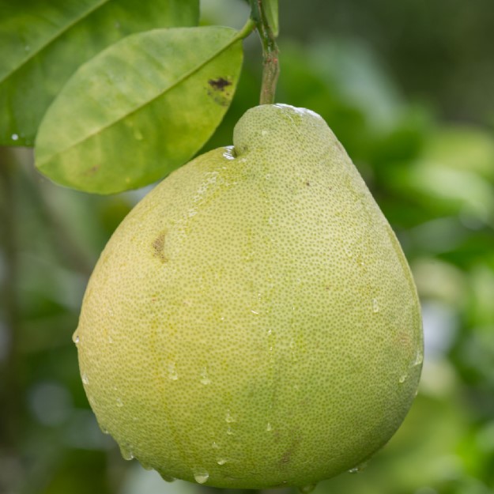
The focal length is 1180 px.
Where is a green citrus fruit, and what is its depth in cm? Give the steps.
Position in the image: (254, 316)
Edges: (204, 480), (314, 114)
Apparent size = √((314 - 204)² + (480 - 114)²) = 382 px
True size ≈ 15.4 cm
Depth = focal length × true size / apparent size = 1180 × 15.4 / 382 = 47.6 cm
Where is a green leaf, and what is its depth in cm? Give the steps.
Position in the image: (139, 109)
Edges: (43, 172), (240, 39)
Apparent size = √((240 - 43)² + (172 - 39)²) = 238 px
True size ≈ 10.4 cm
Depth = focal length × true size / apparent size = 1180 × 10.4 / 238 = 51.6 cm
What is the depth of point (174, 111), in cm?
52.3
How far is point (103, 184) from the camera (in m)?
0.520
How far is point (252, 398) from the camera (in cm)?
46.2
